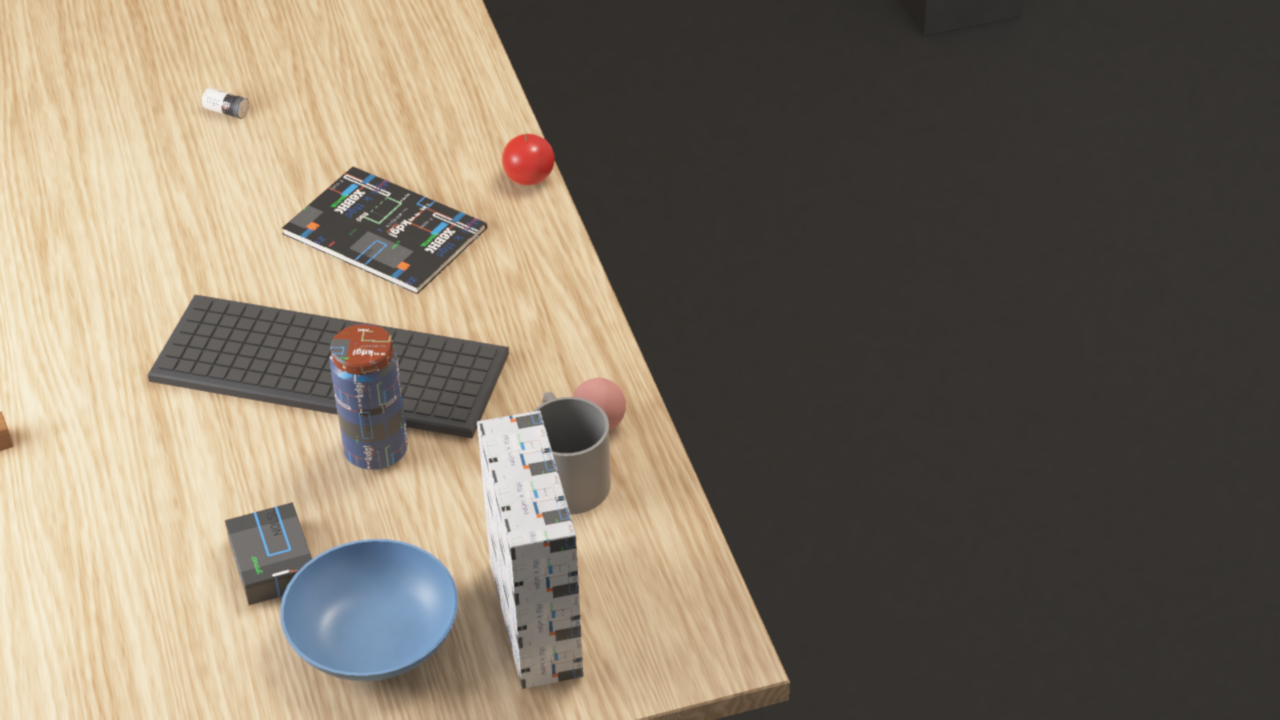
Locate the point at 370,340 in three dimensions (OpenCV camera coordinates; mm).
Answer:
(-264, -19, 2245)

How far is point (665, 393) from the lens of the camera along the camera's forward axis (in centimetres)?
334.3

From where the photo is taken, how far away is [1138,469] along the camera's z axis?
3.219 metres

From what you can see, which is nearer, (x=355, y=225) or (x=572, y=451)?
(x=572, y=451)

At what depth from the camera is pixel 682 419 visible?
330.4 cm

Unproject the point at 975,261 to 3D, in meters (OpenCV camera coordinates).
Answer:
(0.518, -0.152, 3.541)

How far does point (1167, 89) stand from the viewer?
3.847 m

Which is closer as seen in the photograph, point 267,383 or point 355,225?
point 267,383

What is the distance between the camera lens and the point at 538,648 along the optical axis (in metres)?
2.085

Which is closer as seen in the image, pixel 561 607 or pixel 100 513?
pixel 561 607

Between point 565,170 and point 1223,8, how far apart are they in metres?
1.218

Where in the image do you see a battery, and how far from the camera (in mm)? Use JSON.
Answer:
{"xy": [225, 103], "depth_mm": 2733}

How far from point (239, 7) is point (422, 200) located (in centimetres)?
47.6

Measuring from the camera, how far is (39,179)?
105.11 inches

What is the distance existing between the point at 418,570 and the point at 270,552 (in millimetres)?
145

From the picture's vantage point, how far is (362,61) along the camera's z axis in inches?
111.26

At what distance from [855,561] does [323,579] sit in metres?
1.092

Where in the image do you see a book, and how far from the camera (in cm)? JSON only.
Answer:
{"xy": [384, 229], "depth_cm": 258.1}

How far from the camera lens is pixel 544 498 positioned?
2.024 m
